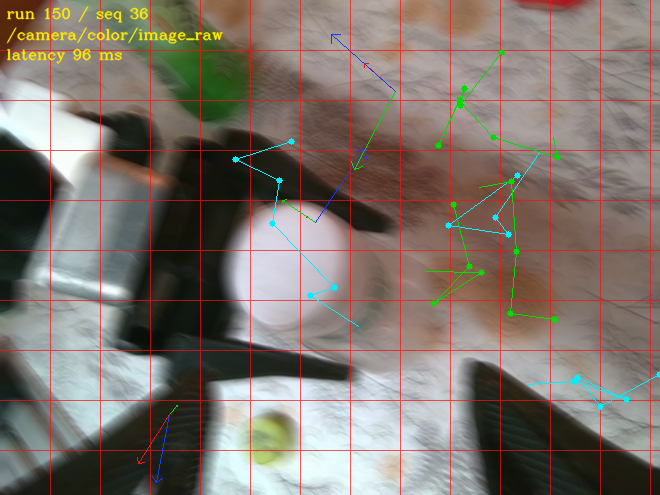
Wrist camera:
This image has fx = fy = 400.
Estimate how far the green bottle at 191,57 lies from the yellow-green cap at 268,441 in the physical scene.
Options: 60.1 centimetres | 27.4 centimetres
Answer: 27.4 centimetres
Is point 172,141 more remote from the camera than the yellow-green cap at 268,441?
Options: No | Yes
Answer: Yes
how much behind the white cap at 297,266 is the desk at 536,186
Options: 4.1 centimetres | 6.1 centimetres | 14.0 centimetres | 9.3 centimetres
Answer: 14.0 centimetres
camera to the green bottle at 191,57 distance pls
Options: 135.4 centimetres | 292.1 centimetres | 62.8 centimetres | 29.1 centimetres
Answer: 29.1 centimetres
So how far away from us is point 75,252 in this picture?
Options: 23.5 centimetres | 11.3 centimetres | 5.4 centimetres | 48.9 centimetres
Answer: 11.3 centimetres
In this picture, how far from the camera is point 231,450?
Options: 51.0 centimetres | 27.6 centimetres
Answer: 27.6 centimetres
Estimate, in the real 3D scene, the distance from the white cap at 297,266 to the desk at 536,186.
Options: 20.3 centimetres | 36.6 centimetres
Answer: 20.3 centimetres
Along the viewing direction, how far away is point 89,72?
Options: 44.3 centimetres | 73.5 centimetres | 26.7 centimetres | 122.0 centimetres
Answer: 44.3 centimetres
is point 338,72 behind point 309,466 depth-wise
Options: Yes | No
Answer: Yes
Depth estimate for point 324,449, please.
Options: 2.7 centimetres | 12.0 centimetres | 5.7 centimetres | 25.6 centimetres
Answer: 25.6 centimetres
